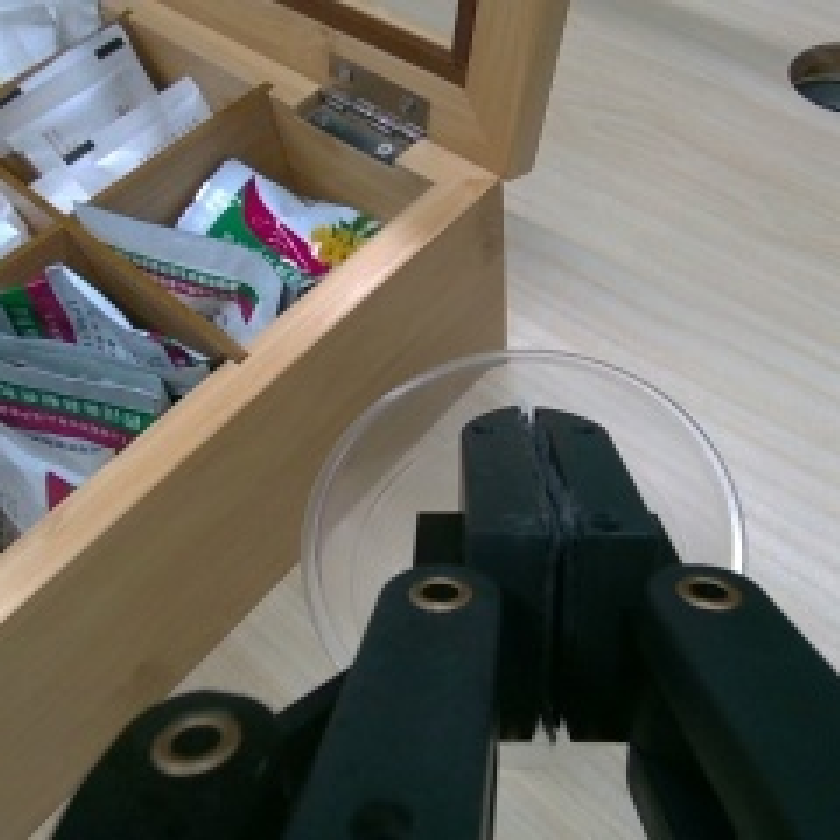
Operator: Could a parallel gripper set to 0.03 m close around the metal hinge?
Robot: yes
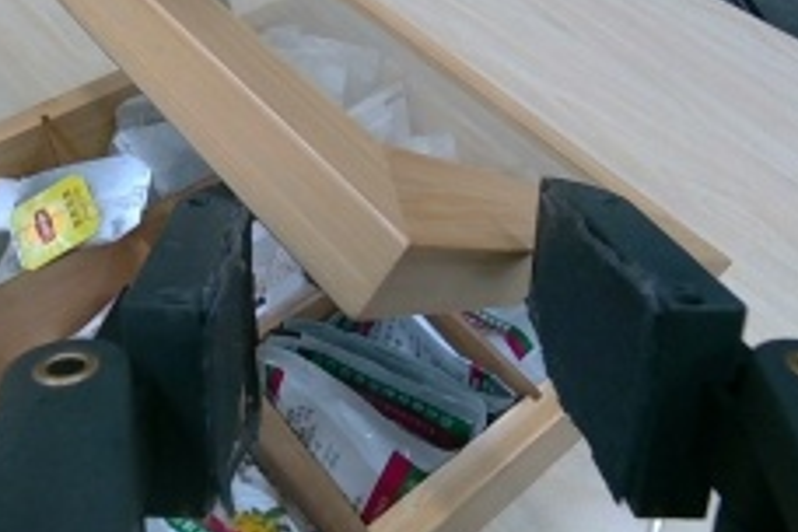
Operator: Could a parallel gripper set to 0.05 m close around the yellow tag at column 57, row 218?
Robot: yes
